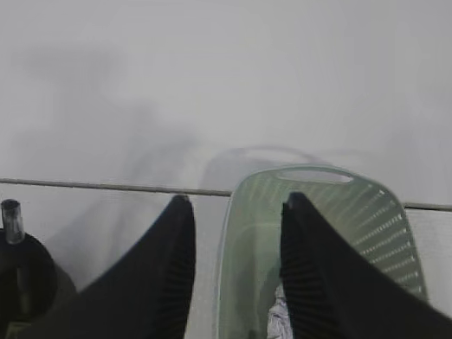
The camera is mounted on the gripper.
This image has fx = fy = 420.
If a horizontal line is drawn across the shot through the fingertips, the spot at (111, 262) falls below it.
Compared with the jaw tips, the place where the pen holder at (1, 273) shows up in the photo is lower.
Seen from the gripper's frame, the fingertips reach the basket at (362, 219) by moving 11.5 cm right, 16.6 cm down and 20.5 cm forward.
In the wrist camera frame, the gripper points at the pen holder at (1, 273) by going down.
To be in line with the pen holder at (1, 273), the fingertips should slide 18.8 cm left.
